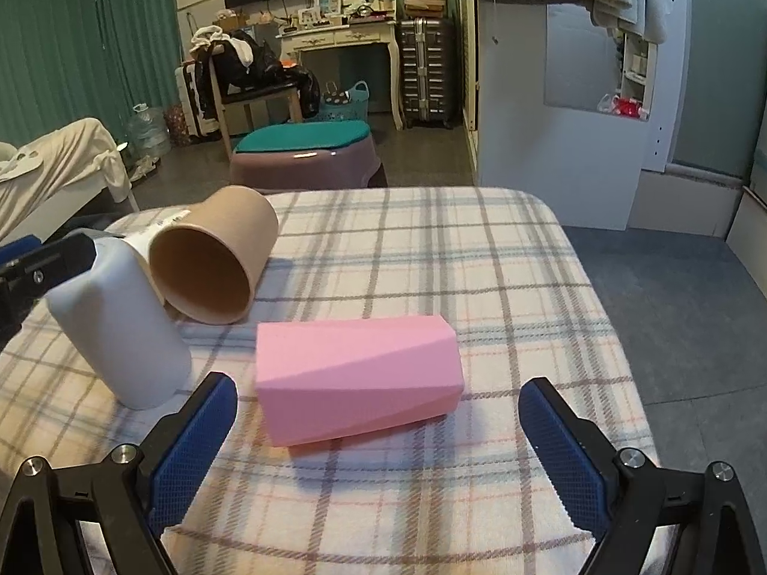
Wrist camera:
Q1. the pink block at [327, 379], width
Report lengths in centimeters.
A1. 5.6 cm

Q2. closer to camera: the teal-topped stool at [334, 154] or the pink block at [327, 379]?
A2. the pink block

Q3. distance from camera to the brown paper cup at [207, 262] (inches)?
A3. 12.0 in

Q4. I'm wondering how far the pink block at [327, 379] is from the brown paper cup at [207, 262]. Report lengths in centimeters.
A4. 20.6 cm

